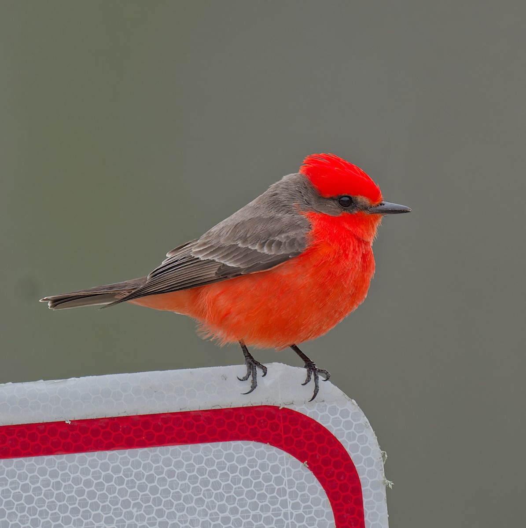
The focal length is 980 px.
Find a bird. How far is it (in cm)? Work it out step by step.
Location: (270, 266)
Endpoints: (51, 309), (407, 208)
Size in the image = √((407 − 51)² + (309 − 208)²) = 370 px
Real size ≈ 13.0 cm
Distance from the camera = focal length × real size ÷ size in the image = 980 × 13.0 ÷ 370 = 34.4 cm
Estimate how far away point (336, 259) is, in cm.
33.1
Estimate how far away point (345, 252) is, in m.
0.335
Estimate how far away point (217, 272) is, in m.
0.344
